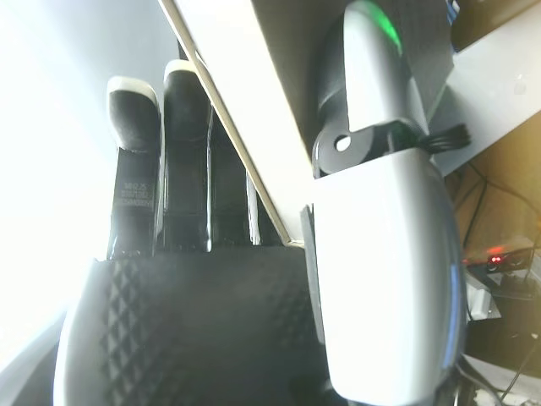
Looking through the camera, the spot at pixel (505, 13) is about 20.5 centimetres away.
